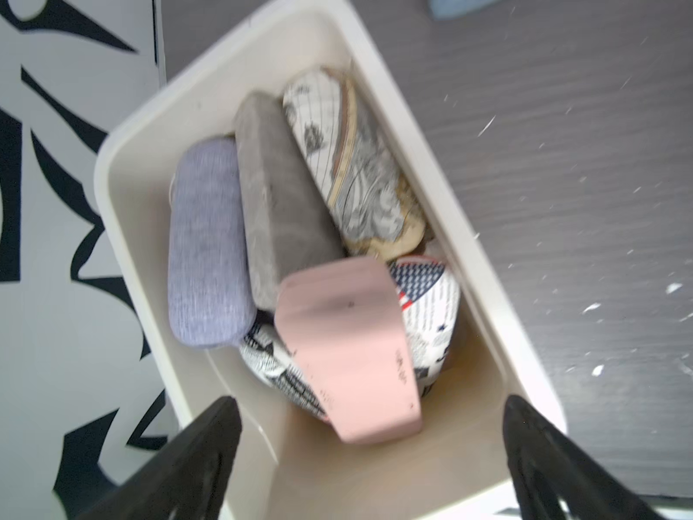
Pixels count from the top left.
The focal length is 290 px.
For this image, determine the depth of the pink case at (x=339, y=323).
15.7 cm.
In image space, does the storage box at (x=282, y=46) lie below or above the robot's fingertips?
Above.
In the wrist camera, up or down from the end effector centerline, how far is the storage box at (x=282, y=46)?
Up by 11.5 cm.
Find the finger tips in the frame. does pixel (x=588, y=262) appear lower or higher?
Higher.
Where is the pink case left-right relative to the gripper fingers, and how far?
Left by 1.3 cm.
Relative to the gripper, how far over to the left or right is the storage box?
Left by 5.6 cm.
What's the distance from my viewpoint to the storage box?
20.1 cm.
